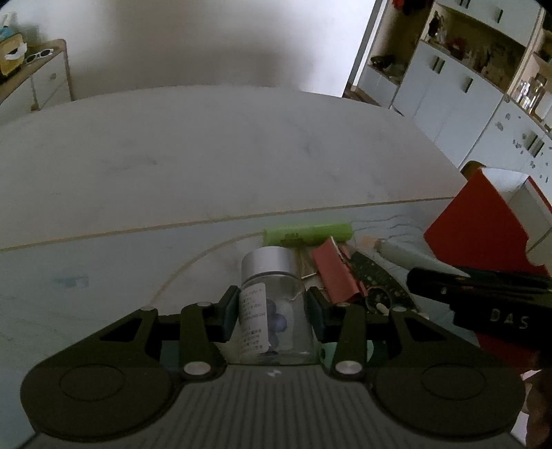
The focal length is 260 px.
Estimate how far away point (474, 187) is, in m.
0.19
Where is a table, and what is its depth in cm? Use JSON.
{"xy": [207, 165], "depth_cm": 24.3}
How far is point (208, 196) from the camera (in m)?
0.22
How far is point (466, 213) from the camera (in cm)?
20.6
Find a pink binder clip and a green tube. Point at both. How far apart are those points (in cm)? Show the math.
Pink binder clip: at (336, 273), depth ≈ 19.0 cm
Green tube: at (307, 232), depth ≈ 21.0 cm
Difference across the image ≈ 3.6 cm
Depth difference = 21.0 − 19.0 = 2.0 cm
Total distance = √(difference across the image² + depth difference²) = √(3.6² + 2.0²) = 4.1 cm
